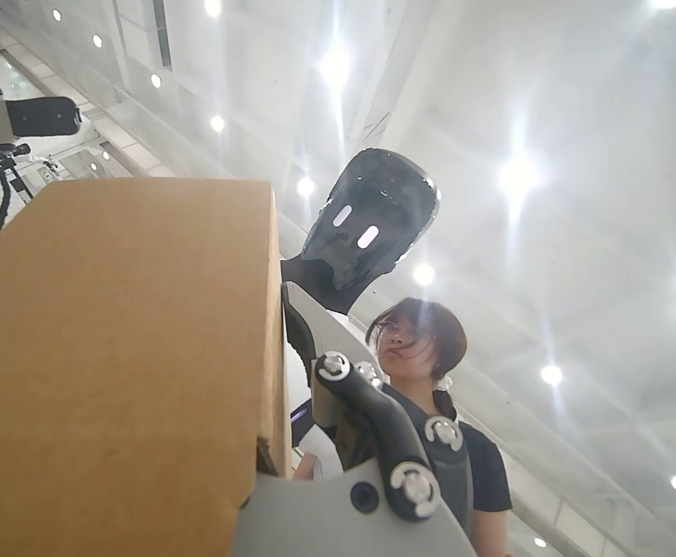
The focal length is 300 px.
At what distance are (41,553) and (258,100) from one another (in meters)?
5.710

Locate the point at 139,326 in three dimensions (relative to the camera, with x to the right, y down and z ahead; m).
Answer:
(-0.042, 0.010, 0.058)

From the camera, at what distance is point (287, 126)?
15.963ft

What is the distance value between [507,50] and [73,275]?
4829 millimetres

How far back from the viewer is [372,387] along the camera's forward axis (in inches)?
3.19

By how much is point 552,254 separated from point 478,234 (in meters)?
0.974

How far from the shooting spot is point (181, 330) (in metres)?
0.059

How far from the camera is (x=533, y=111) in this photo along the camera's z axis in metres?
3.776

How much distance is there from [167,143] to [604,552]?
1130.4 cm

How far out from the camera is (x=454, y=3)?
349.7 cm

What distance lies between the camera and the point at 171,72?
5.039m

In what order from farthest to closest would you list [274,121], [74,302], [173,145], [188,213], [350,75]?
[173,145] > [274,121] > [350,75] > [188,213] > [74,302]

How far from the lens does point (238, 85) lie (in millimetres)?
4735

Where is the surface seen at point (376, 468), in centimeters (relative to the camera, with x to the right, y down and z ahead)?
(0.8, 4.0, 6.4)

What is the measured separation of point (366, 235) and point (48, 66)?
9895mm

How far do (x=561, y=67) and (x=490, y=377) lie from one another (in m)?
4.671

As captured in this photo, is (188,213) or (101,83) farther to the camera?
(101,83)

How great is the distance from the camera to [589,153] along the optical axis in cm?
370.8

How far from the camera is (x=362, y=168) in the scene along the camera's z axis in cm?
45.4

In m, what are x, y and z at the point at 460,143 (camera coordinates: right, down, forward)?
(1.637, -1.819, 4.230)

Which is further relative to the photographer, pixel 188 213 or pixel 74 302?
pixel 188 213

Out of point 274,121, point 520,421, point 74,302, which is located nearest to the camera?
point 74,302

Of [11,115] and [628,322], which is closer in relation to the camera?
[11,115]
